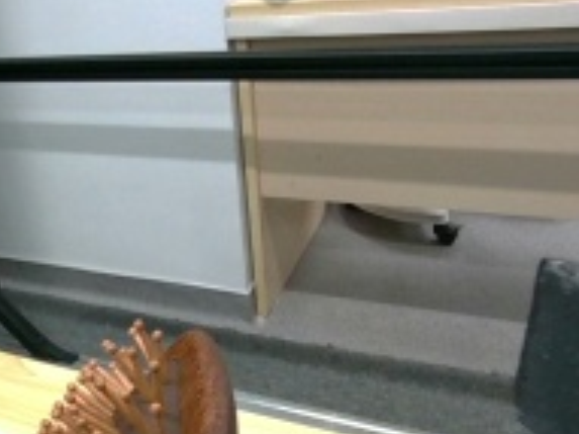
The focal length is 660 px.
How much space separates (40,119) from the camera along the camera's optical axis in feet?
5.082

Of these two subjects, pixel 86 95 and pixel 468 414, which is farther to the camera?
pixel 86 95

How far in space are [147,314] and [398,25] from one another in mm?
933

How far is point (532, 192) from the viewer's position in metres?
1.348

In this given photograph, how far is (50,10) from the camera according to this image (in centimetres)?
139.1

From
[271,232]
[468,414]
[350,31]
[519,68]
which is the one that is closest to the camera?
[519,68]

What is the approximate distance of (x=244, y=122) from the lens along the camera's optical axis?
1429 mm

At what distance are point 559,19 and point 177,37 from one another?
2.203 feet

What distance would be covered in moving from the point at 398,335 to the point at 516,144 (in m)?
0.503

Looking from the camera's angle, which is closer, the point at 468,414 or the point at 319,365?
the point at 468,414

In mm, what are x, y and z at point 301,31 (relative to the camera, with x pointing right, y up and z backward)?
(16, 337, -1241)

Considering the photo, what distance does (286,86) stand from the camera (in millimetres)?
1378

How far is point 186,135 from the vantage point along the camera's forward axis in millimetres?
1455

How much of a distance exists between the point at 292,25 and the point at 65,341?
0.937 metres

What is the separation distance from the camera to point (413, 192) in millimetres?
1414

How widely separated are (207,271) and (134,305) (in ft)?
0.836

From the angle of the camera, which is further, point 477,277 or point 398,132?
point 477,277

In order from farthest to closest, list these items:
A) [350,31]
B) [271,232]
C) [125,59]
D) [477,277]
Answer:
1. [477,277]
2. [271,232]
3. [350,31]
4. [125,59]

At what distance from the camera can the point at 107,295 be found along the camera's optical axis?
5.693ft

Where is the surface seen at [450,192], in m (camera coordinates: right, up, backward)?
(0.306, 0.047, -1.392)

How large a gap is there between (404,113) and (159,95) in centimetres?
51.2

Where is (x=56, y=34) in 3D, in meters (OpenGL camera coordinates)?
(-0.519, 0.409, -1.414)

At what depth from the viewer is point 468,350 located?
151.3 cm
